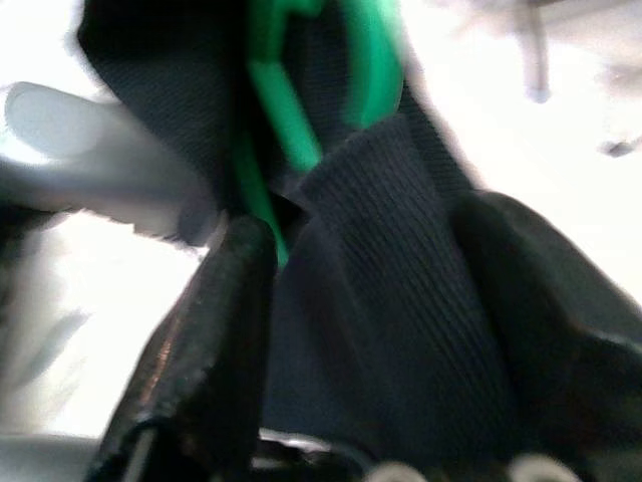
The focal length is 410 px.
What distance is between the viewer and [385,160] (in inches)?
3.37

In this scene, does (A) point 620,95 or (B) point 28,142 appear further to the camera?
(A) point 620,95

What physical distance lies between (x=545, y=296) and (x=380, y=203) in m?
0.035

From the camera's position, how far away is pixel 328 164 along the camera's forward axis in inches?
3.48

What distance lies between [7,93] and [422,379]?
0.314 m

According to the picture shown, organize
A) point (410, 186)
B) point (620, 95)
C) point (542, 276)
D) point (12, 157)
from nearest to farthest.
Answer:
point (542, 276) → point (410, 186) → point (12, 157) → point (620, 95)

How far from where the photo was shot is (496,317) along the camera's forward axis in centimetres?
7.5

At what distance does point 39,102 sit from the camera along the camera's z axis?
27.2 cm

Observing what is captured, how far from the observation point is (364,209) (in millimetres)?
85

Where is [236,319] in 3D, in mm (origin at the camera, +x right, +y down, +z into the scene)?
(-13, 13, 62)

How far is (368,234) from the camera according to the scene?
85mm

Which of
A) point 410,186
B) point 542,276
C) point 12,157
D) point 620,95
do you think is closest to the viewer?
point 542,276

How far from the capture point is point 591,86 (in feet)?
3.154

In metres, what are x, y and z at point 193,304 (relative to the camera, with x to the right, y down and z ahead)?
(-0.020, 0.011, 0.061)

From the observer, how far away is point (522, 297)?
68mm

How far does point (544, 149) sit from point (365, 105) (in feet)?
3.168

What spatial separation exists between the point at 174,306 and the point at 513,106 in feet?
3.546

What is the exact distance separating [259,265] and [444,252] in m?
0.037

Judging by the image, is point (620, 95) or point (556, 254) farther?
point (620, 95)

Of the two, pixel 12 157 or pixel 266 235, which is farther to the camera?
pixel 12 157

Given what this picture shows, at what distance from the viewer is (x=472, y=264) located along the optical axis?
8.1 cm

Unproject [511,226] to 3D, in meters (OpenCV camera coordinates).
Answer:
(0.034, -0.002, 0.073)
